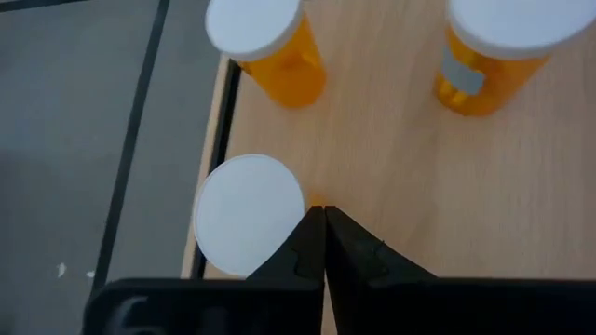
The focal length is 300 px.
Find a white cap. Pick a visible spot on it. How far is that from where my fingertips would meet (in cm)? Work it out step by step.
Where the fingertips would meet: at (328, 222), depth ≈ 11.0 cm
White cap: at (251, 26), depth ≈ 12.4 cm
Forward = object depth - fingertip depth = 12.4 - 11.0 = 1.4 cm
Right of the fingertips ≈ -3.0 cm
Down from the fingertips ≈ -7.9 cm
Distance = √(forward² + right² + down²) = √(1.4² + (-3.0)² + (-7.9)²) = 8.6 cm
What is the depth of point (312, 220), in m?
0.092
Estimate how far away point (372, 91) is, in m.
0.171
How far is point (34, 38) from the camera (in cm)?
180.1
